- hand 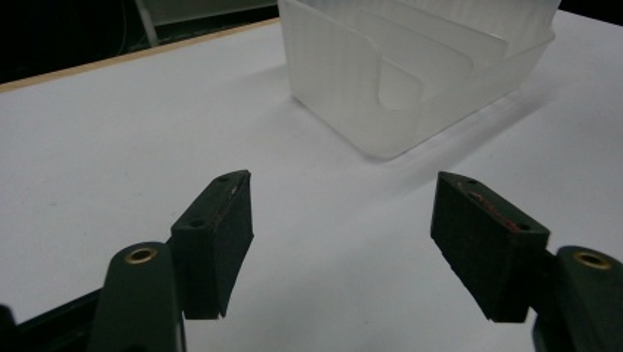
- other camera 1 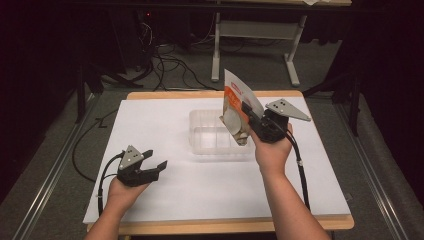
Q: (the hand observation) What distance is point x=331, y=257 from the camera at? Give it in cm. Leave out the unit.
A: 18.8
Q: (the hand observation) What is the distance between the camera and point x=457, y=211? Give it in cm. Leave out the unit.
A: 8.8
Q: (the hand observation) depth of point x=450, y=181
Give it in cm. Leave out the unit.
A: 9.2
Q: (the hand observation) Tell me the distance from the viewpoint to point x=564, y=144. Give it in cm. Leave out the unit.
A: 26.2
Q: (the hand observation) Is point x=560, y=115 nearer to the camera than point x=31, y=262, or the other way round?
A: point x=31, y=262
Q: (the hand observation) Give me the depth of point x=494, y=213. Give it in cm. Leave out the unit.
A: 7.5
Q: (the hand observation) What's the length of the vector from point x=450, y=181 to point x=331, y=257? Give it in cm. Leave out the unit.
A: 11.0
